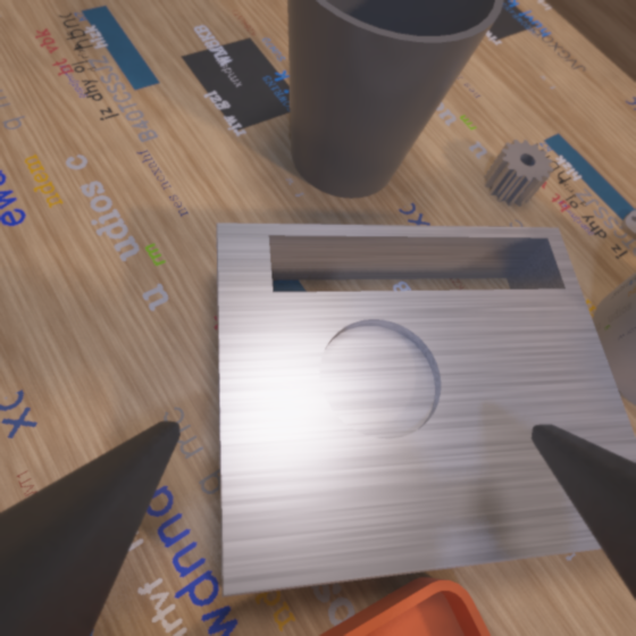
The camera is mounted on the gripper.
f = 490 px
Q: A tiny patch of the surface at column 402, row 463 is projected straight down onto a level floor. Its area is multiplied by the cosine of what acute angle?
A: About 0 degrees.
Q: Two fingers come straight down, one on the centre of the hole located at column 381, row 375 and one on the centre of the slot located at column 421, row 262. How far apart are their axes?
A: About 5 cm.
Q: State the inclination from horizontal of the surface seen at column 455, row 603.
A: About 89 degrees.
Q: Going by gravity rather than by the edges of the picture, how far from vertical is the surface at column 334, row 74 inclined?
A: About 7 degrees.
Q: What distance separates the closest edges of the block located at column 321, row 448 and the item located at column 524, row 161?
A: About 4 cm.
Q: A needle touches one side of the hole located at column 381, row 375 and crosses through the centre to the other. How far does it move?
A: About 4 cm.
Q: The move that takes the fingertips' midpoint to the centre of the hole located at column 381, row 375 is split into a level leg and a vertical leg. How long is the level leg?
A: About 3 cm.
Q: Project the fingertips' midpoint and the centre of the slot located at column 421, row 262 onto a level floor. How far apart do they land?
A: About 8 cm.
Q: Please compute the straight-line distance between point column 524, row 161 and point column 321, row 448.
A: About 20 cm.
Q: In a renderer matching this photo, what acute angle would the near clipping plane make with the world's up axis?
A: About 63 degrees.
